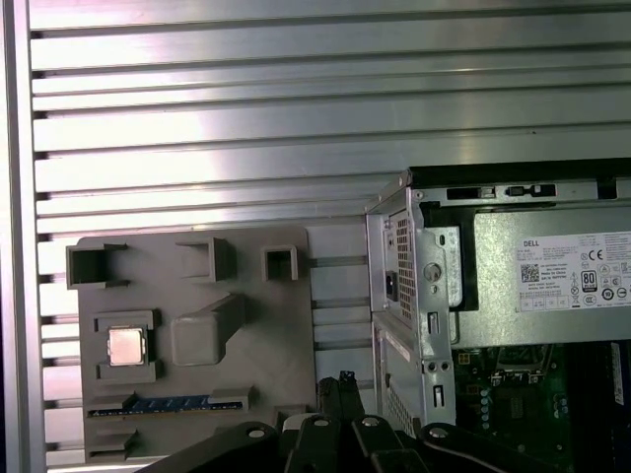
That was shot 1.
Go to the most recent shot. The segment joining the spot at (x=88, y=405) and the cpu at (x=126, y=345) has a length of 2 inches.
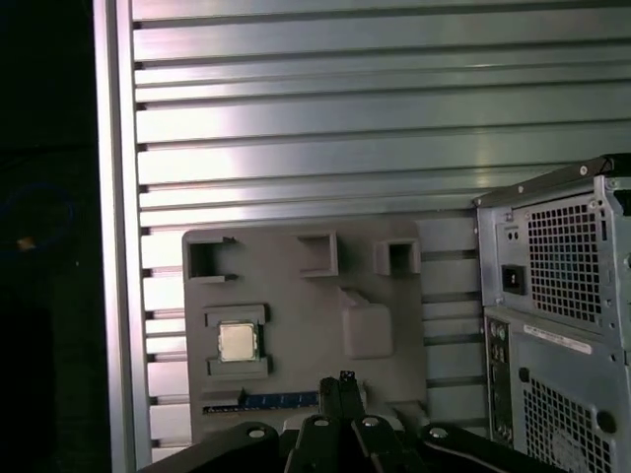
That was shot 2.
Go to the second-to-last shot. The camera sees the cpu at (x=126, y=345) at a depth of 14 inches.
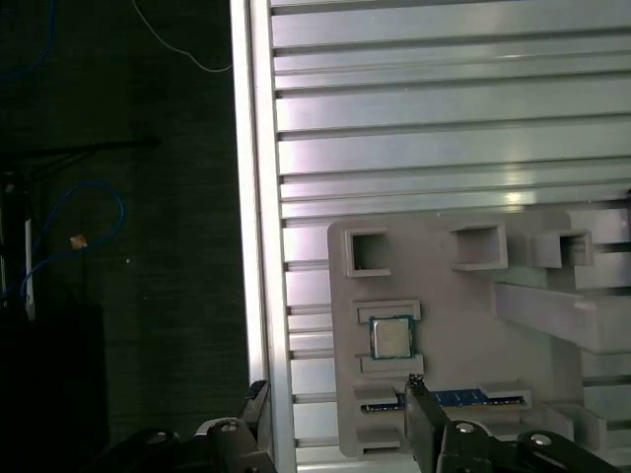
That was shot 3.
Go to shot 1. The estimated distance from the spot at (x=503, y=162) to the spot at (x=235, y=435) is 15 inches.
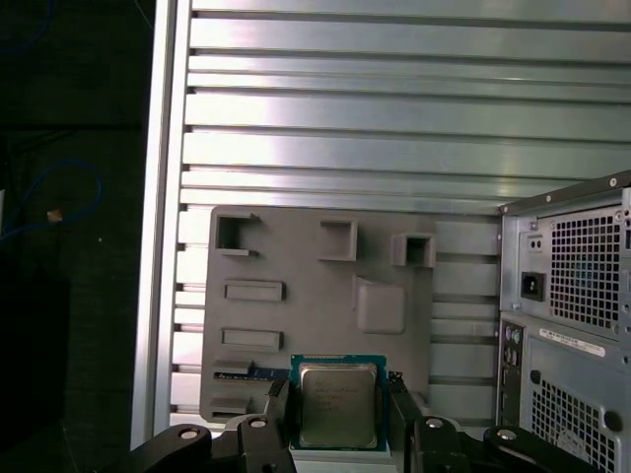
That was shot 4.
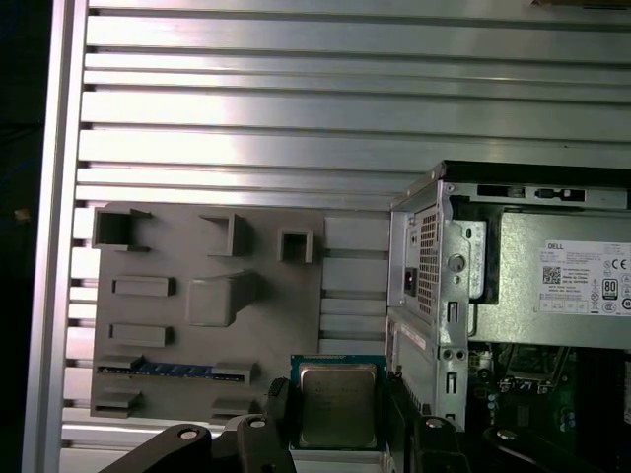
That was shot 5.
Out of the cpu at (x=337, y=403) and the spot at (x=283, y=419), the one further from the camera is the cpu at (x=337, y=403).
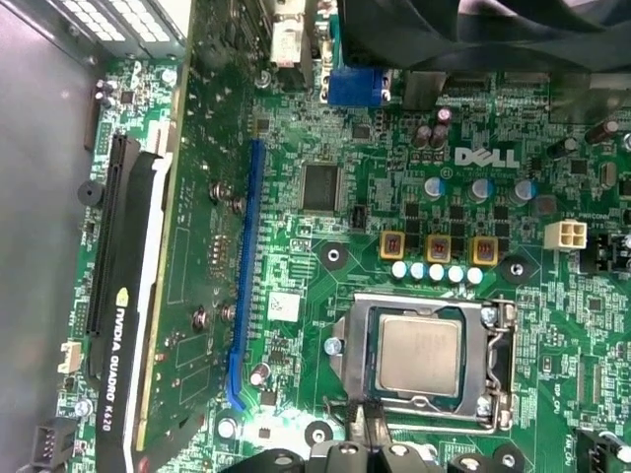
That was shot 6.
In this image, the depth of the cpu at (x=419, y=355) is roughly 6 inches.
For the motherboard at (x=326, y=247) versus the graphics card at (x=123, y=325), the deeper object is the motherboard.
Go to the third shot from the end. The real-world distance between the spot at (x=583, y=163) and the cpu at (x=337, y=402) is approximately 15 inches.
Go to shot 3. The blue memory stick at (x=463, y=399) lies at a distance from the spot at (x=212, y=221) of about 41 inches.
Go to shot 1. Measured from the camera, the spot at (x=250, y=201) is 15 inches away.
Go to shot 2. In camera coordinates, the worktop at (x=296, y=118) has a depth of 15 inches.
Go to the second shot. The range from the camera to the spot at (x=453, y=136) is 15 inches.
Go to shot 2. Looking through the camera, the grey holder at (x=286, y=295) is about 14 inches away.
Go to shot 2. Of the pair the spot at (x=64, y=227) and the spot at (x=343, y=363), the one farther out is the spot at (x=64, y=227).
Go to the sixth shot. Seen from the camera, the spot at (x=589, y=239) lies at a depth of 6 inches.
